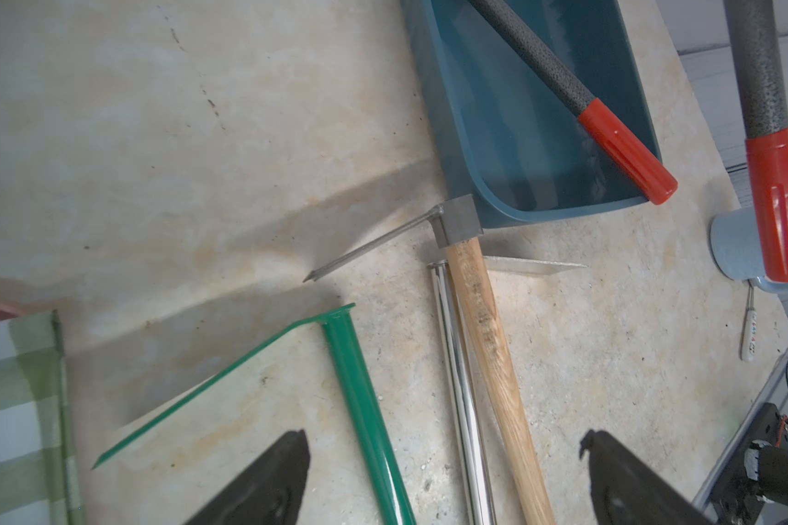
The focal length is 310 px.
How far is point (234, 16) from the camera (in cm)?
24.5
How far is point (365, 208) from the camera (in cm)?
26.1
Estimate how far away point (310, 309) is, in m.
0.231
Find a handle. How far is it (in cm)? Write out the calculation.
Pixel: (615, 137)
Edges: (587, 106), (669, 197)
Size in pixels = √((669 - 587)² + (197 - 106)²) = 122 px
Physical size ≈ 10.7 cm
Distance from the camera = focal length · physical size / size in pixels = 310 · 10.7 / 122 = 27.2 cm
